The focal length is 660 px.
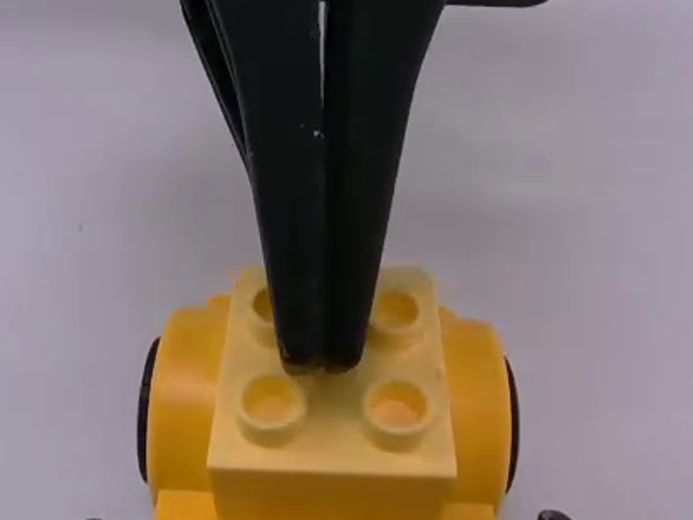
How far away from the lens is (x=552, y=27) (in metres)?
0.261

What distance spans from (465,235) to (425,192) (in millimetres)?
20

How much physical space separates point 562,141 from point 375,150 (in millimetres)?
147

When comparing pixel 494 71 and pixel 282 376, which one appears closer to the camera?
pixel 282 376

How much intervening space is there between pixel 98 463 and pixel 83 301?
0.043m

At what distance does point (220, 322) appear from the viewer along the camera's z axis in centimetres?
10.6

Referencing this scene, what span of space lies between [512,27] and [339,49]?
8.17 inches

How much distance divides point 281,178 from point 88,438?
7.8 centimetres

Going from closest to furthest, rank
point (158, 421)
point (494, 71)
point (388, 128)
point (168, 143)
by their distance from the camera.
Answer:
point (388, 128)
point (158, 421)
point (168, 143)
point (494, 71)

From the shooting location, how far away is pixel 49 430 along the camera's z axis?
0.123m

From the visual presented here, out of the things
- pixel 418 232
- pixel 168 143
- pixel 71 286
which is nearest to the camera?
pixel 71 286

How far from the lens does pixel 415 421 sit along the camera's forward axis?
0.087 m

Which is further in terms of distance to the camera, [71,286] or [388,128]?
[71,286]

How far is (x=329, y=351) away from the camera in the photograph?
8.0cm

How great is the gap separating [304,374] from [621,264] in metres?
0.111

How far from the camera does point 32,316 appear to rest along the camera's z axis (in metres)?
0.143

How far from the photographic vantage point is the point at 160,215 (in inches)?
6.70

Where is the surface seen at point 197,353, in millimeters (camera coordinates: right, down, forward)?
(-23, 15, 101)

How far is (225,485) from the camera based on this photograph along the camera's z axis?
8.3 cm

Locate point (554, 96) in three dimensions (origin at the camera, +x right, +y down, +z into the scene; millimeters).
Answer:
(69, -54, 225)

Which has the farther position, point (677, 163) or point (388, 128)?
point (677, 163)

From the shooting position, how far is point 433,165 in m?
0.193

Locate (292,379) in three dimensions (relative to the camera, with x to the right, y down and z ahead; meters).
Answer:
(-0.007, 0.016, 0.086)
